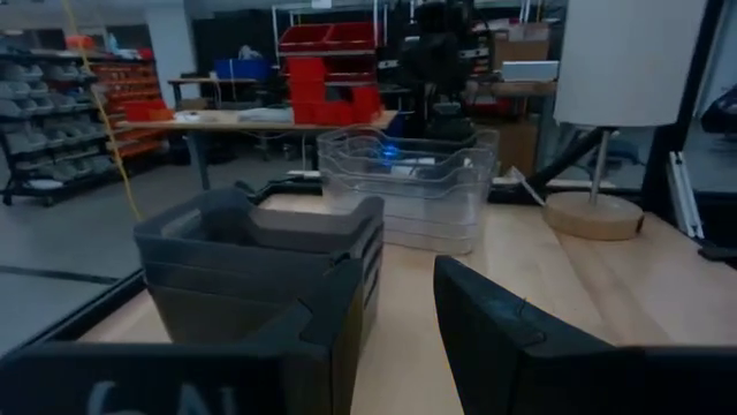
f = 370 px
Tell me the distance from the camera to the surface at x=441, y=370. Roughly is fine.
32cm
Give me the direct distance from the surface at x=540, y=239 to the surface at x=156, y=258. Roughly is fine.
52cm
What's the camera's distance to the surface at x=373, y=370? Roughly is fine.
33cm
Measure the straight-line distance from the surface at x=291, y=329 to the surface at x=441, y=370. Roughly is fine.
30cm
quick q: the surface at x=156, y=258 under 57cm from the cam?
yep
